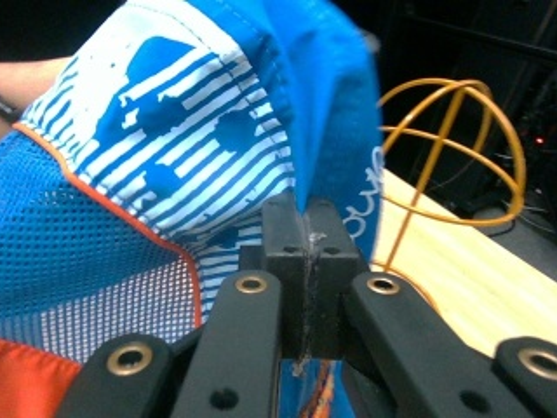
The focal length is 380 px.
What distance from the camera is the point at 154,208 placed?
11.8 centimetres

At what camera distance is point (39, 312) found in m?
0.109

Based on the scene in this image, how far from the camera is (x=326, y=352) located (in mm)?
85

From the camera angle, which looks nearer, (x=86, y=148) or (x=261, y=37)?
(x=261, y=37)

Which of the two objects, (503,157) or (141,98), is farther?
(503,157)

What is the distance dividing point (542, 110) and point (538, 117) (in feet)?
0.109

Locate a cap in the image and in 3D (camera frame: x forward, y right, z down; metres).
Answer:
(150,175), at (0.115, -0.040, -0.010)

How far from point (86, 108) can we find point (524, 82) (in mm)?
1604

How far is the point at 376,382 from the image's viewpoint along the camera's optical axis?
0.232 feet

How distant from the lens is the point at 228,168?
0.336 ft

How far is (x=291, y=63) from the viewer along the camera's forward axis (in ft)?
0.323

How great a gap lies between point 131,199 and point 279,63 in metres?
0.061

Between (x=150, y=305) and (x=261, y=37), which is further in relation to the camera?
(x=150, y=305)

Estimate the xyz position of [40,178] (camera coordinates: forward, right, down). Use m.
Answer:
(0.114, -0.075, -0.010)

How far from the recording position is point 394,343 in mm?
59

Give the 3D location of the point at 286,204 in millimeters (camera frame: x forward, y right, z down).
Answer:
(103, 2, -1)

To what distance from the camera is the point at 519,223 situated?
6.046ft

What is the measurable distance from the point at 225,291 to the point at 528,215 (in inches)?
86.13
